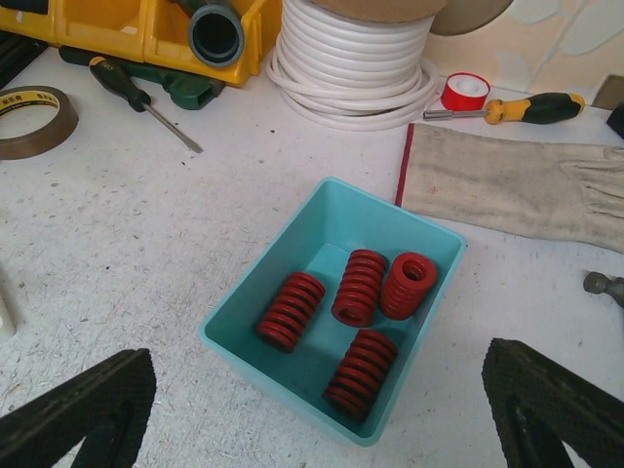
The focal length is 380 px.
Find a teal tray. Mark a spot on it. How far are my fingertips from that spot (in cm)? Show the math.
Where the fingertips would meet: at (312, 363), depth ~ 9.6 cm
Teal tray: at (390, 208), depth ~ 26.3 cm
Forward = object depth - fingertip depth = 26.3 - 9.6 = 16.7 cm
Right of the fingertips ~ 5.5 cm
Down from the fingertips ~ -5.0 cm
Total distance = sqrt(forward**2 + right**2 + down**2) = sqrt(16.7**2 + 5.5**2 + (-5.0)**2) = 18.3 cm
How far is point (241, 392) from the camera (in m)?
0.251
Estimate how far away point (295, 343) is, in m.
0.256
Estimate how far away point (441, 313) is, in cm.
29.2
